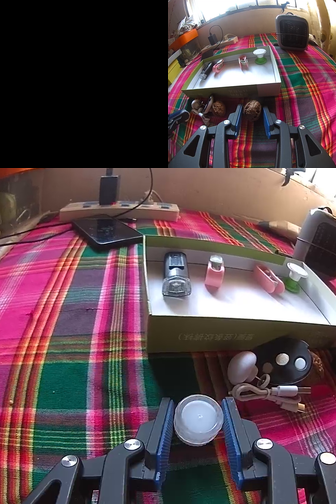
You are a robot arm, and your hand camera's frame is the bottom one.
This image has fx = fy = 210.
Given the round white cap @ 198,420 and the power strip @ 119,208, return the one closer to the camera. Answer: the round white cap
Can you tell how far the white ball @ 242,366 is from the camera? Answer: 13.7 cm
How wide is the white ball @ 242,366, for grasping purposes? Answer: 2.0 cm
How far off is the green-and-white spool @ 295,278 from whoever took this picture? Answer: 26.0 cm
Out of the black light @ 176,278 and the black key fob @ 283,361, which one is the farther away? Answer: the black light
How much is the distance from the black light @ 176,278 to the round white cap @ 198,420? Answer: 12.9 cm
